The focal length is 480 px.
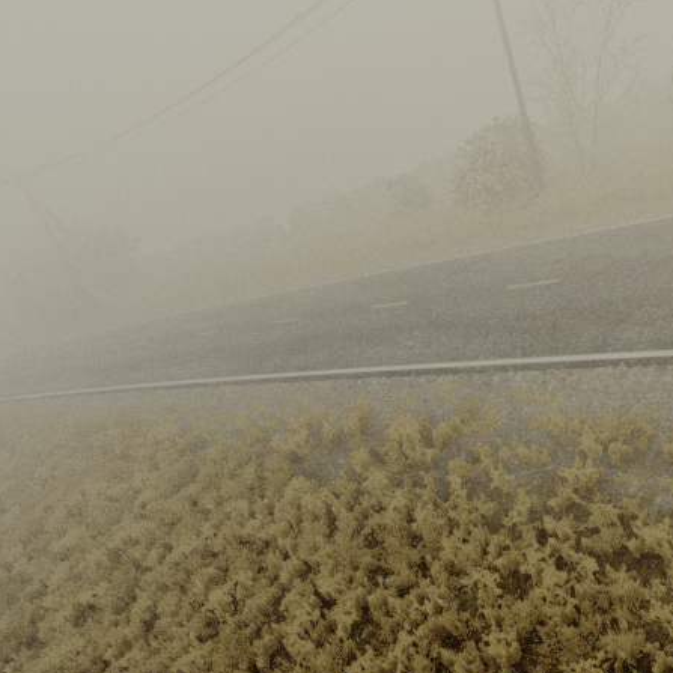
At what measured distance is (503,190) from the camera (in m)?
19.6

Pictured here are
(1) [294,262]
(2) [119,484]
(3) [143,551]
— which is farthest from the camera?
(1) [294,262]

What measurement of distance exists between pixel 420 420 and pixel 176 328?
728 inches

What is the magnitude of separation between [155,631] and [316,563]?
312cm

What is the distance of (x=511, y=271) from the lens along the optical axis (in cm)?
1476

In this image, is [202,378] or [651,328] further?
[202,378]

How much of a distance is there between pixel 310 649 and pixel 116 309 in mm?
34446

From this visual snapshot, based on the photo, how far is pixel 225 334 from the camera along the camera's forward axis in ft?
70.3

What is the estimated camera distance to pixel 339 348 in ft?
50.4

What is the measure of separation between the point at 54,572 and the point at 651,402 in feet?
41.0

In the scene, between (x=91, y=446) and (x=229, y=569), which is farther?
(x=91, y=446)

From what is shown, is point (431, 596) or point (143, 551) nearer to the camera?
point (431, 596)

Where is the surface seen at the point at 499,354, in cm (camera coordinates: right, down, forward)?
(395, 40, 1133)

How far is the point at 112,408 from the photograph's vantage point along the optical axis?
65.9ft

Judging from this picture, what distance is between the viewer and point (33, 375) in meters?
29.9

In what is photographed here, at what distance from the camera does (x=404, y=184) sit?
88.3ft

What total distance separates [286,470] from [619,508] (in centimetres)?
659

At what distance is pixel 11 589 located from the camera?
1157 centimetres

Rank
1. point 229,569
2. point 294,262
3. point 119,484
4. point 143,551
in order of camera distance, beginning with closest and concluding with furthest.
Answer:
point 229,569
point 143,551
point 119,484
point 294,262

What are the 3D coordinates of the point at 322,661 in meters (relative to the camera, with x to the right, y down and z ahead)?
(-0.14, 4.20, 6.58)

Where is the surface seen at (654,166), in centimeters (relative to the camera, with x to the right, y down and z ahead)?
(1290, -693, 1800)
